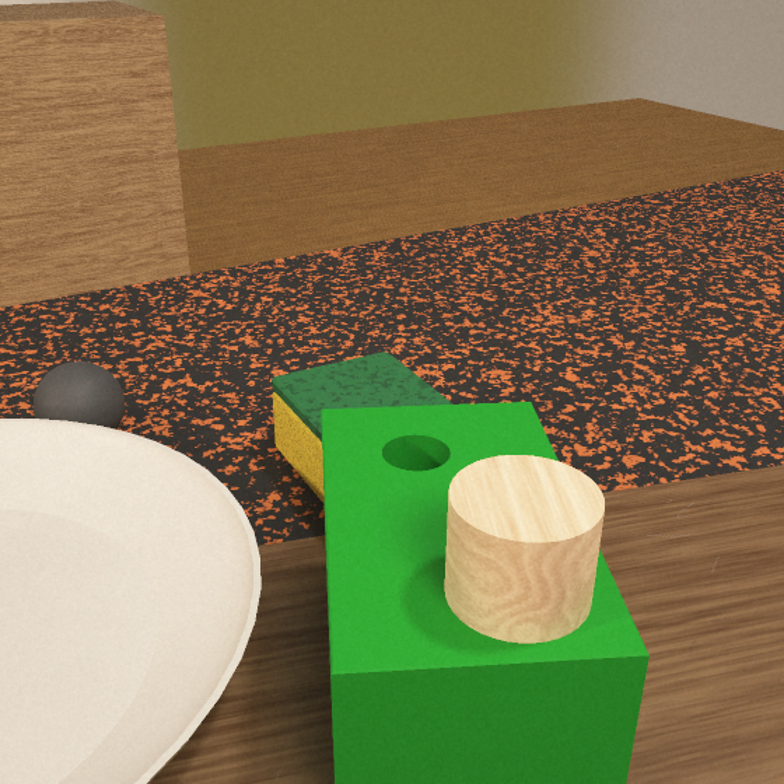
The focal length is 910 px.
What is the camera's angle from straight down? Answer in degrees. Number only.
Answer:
62
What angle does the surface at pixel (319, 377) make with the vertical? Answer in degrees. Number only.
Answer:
90
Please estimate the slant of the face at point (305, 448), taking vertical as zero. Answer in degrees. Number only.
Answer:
0
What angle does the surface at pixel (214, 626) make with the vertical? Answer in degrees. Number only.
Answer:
59
